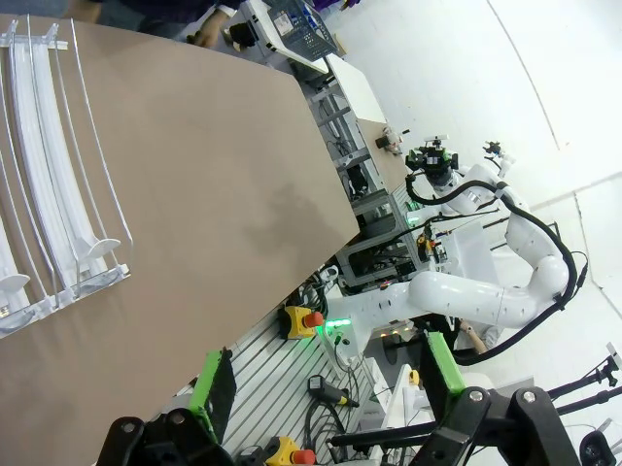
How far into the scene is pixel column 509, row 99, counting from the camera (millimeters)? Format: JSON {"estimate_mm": 3412}
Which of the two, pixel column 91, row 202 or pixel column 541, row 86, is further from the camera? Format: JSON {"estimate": "pixel column 541, row 86"}
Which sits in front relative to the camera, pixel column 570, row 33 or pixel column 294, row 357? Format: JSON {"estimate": "pixel column 294, row 357"}
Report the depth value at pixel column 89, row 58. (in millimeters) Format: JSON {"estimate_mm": 409}
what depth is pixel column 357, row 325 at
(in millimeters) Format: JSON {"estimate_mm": 1022}
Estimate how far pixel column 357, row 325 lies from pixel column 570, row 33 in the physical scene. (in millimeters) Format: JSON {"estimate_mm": 4345}
